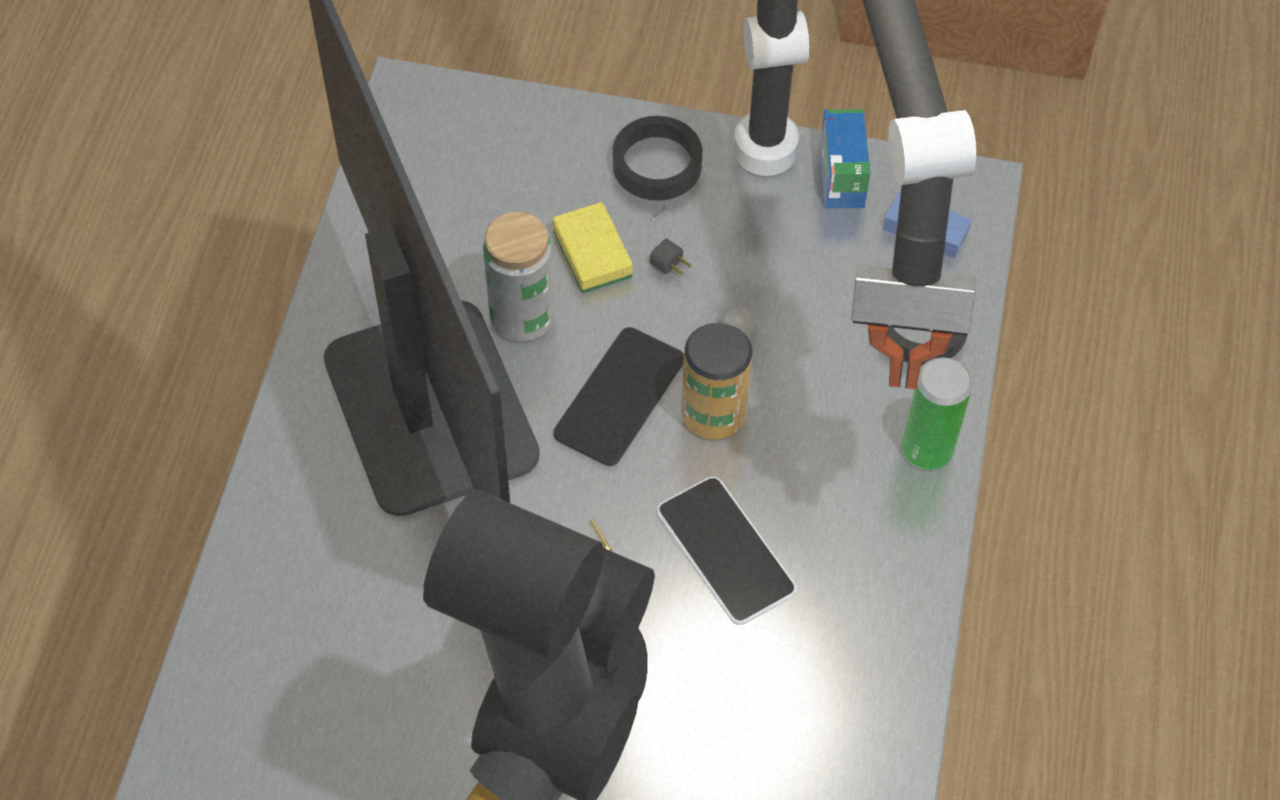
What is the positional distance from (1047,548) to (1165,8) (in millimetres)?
1111

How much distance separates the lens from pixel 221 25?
3573 mm

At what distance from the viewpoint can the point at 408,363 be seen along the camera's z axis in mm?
1954

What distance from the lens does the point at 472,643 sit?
195.2 cm

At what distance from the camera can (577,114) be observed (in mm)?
2286

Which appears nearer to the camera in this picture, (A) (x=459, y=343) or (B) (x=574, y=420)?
(A) (x=459, y=343)

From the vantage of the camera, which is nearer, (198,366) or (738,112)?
(198,366)

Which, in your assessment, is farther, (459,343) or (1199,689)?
(1199,689)

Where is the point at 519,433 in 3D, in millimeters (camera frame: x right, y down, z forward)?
(-121, 34, 2061)

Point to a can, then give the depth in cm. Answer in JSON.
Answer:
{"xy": [936, 413], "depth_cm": 195.7}

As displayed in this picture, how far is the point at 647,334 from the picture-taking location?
212.7cm

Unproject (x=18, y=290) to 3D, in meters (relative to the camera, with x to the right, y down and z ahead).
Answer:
(-0.992, -0.175, 3.281)

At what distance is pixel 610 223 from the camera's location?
7.141ft

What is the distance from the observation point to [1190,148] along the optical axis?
11.321ft

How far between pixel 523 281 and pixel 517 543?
557 mm

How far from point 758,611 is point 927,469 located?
0.769 ft

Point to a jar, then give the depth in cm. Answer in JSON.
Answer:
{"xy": [519, 276], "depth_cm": 202.2}

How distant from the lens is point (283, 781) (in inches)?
73.98

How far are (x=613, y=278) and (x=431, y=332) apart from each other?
36.0cm
